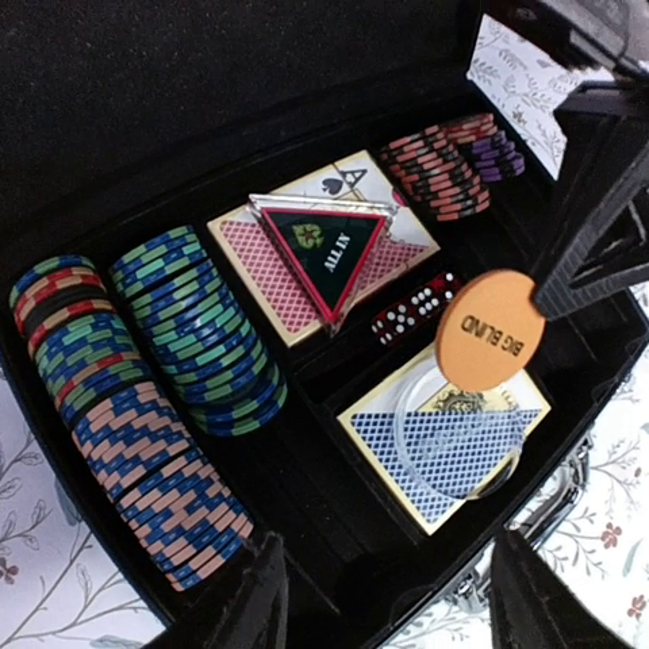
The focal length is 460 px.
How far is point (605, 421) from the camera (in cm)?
26.5
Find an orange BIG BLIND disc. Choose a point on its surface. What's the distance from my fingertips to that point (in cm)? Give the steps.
Where the fingertips would meet: at (388, 551), depth: about 9.4 cm
Orange BIG BLIND disc: at (491, 327), depth: about 16.0 cm
Forward = object depth - fingertip depth = 16.0 - 9.4 = 6.6 cm
Right of the fingertips: about 3.7 cm
Down from the fingertips: about -4.8 cm
Distance = sqrt(forward^2 + right^2 + down^2) = sqrt(6.6^2 + 3.7^2 + (-4.8)^2) = 9.0 cm
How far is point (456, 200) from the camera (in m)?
0.22
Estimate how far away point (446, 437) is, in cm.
19.2
